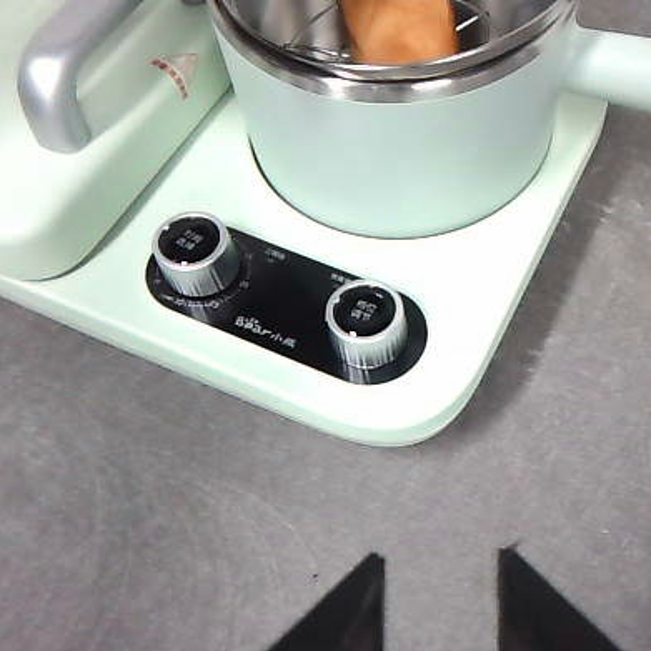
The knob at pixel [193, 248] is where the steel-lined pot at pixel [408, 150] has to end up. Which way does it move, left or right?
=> Left.
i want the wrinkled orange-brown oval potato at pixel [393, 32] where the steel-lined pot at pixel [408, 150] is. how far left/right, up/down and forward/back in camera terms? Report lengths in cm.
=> Right 1 centimeter, down 5 centimeters, back 0 centimeters.
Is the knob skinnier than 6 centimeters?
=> Yes.
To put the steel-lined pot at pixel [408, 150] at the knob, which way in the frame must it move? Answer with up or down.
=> Down.
